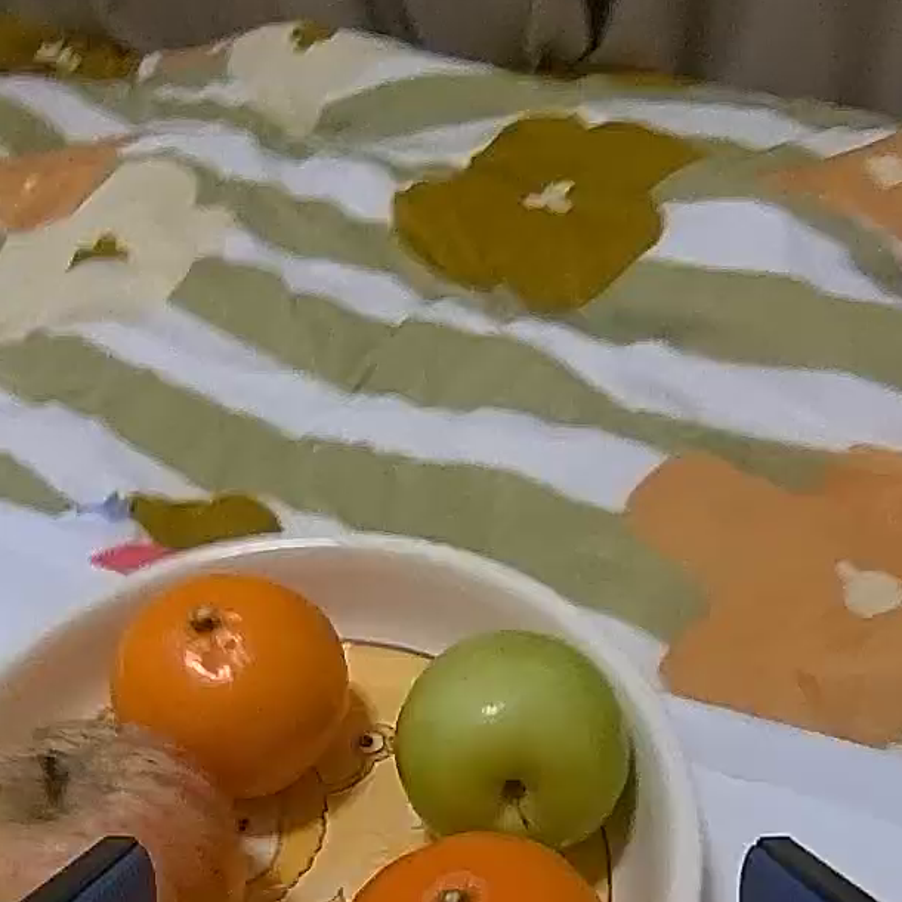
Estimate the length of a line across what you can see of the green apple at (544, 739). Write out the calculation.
True size ~ 5.4 cm
Edges: (396, 723), (630, 749)
Size in the image = sqrt((630 - 396)**2 + (749 - 723)**2) = 235 px
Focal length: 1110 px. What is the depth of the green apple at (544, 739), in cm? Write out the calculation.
Distance from the camera = focal length * true size / size in the image = 1110 * 5.4 / 235 = 25.5 cm
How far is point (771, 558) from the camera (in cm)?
58.3
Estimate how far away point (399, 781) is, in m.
0.259
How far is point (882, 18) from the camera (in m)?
1.006
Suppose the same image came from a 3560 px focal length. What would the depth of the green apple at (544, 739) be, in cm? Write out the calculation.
Distance from the camera = focal length * true size / size in the image = 3560 * 5.4 / 235 = 81.8 cm
